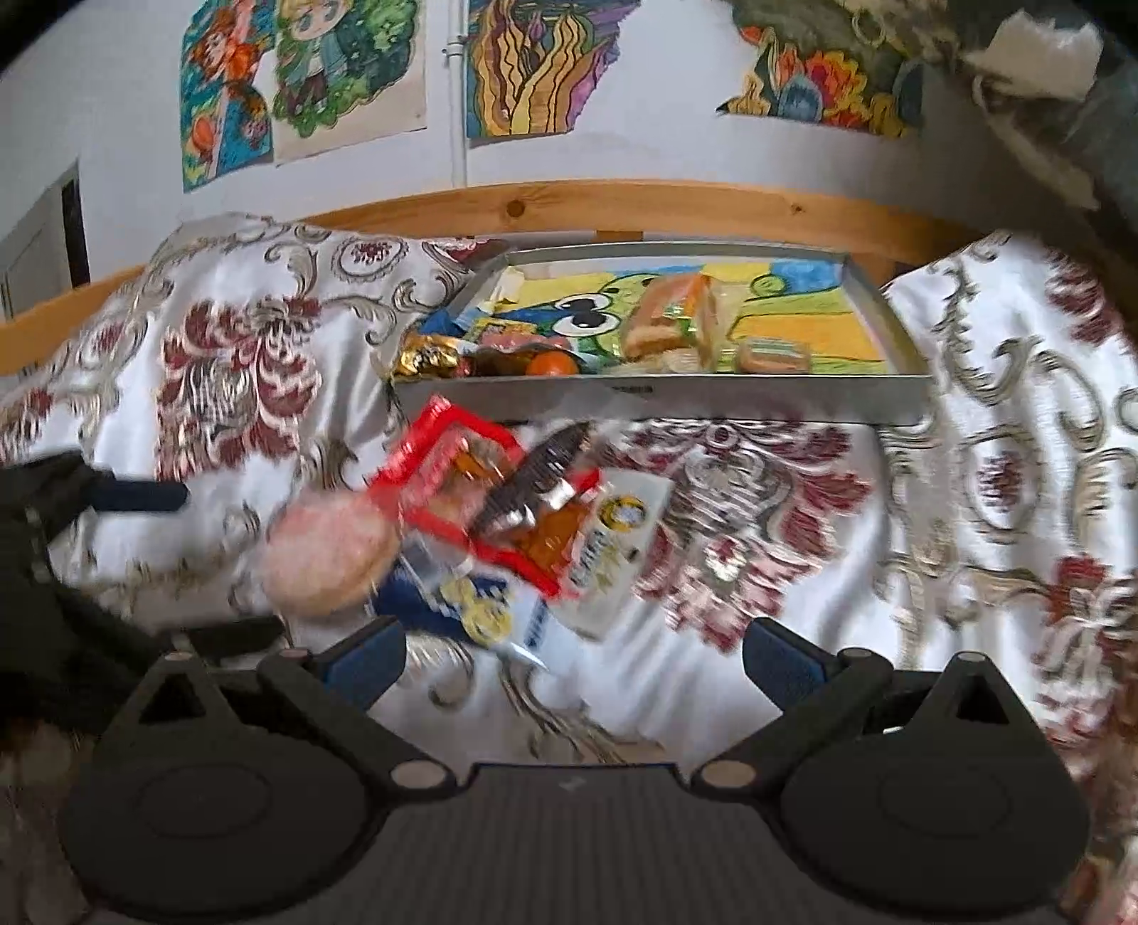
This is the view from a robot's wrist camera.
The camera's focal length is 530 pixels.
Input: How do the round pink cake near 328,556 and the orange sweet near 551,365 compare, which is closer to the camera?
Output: the round pink cake
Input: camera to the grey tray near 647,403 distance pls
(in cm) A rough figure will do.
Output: 31 cm
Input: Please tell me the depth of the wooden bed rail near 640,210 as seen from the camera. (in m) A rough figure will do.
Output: 0.47 m
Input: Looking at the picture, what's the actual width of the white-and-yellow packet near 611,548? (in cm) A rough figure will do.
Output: 3 cm
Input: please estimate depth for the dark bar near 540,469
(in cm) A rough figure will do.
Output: 26 cm
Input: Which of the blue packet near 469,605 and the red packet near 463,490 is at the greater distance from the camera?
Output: the red packet
